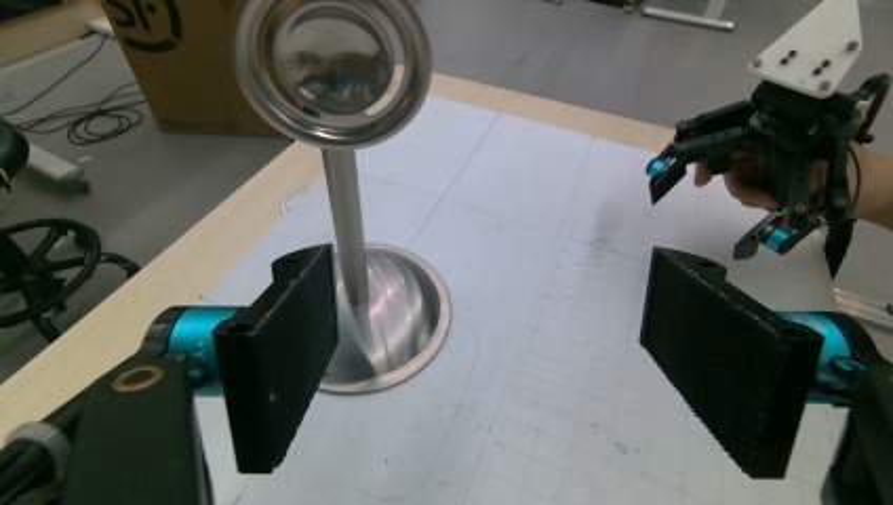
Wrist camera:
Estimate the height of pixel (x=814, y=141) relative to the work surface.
14.0cm.
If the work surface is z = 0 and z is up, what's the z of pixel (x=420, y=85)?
21.6cm.
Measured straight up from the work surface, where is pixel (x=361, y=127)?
20.0cm.
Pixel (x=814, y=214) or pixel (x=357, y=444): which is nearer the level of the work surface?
Pixel (x=357, y=444).
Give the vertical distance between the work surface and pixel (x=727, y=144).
11.7cm.
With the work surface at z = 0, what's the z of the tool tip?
21.8cm.
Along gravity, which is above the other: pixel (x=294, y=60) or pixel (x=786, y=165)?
Pixel (x=294, y=60).
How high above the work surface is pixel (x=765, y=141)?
12.7cm.
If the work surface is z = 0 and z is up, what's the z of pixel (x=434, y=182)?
0.0cm.
